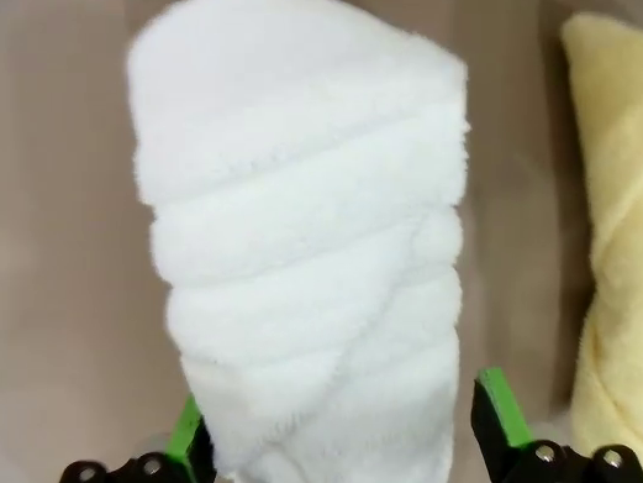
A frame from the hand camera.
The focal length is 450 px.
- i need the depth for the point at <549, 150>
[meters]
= 0.183
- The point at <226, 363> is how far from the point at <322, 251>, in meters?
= 0.032
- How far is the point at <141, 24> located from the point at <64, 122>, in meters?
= 0.042
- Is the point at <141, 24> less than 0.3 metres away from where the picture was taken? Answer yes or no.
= yes
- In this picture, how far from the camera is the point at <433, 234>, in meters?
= 0.096
